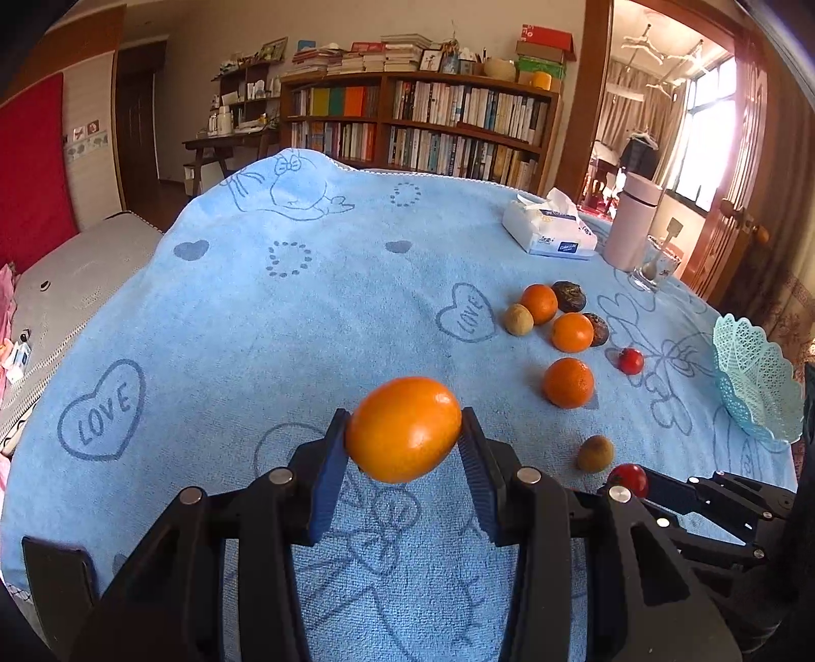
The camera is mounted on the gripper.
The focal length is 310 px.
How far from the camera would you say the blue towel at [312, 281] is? 28.5 centimeters.
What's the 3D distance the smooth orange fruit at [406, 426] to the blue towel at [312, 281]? 22.2 centimeters.
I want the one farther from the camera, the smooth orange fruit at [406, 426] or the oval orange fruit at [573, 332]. The oval orange fruit.
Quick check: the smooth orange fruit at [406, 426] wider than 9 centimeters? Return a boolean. False
